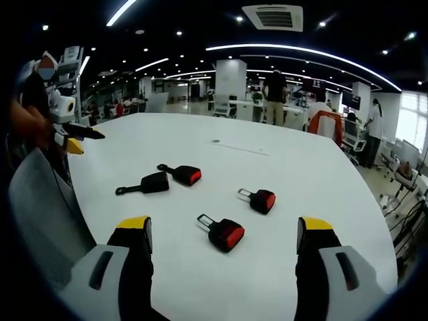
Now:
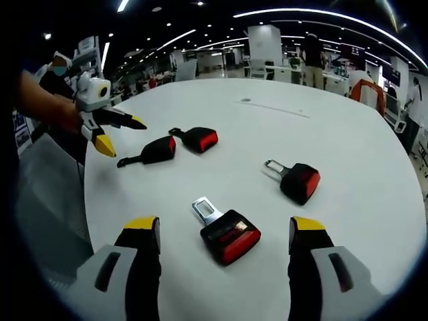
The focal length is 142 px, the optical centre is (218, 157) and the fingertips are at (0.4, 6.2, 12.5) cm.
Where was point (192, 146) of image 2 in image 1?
[181, 180]
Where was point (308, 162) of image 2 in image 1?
[267, 188]
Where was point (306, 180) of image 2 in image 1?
[266, 199]
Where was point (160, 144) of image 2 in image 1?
[157, 178]
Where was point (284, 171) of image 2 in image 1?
[251, 195]
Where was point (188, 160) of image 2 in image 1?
[181, 191]
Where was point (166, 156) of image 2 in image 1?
[163, 188]
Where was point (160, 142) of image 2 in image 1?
[156, 176]
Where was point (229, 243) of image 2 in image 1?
[228, 235]
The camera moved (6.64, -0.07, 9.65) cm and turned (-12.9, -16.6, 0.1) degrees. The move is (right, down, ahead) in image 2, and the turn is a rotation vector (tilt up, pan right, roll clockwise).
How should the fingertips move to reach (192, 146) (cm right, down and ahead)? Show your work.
Same point in image 1: (181, 180)
Lens distortion: small
Without the rotation = (181, 180) rotated by (12.9, 16.6, -0.1) degrees = (223, 147)
Disparity in x = 223 - 192 = 31 px
Pixels from centre = 223 - 218 = 5 px
Depth = (focal length * move right - pixels from centre * move ahead) / disparity = (142 * 6.64 - 5 * 9.65) / 31 = (942.88 - 48.25) / 31 = 894.63 / 31 = 28.9 cm
Right of the camera = (x - centre x) * depth / focal length = (192 - 218) * 28.9 / 142 = -5.3 cm
Down from the camera = (y - centre y) * depth / focal length = (146 - 157) * 28.9 / 142 = -2.2 cm
From the fingertips = (right, down, depth) - fingertips = (-5.3, -2.2, 28.9) - (0.4, 6.2, 12.5) = (-5.7, -8.4, 16.4) cm
Between the fingers? no
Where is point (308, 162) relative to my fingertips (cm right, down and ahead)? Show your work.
Same point in image 1: (267, 188)
Lens distortion: too large to triangulate
Estimated depth: about 21.5 cm
Right of the camera: about 16.0 cm
Down from the camera: about 0.9 cm
From the fingertips = (right, down, depth) - fingertips = (16.0, 0.9, 21.5) - (0.4, 6.2, 12.5) = (15.6, -5.3, 9.0) cm
Between the fingers? no
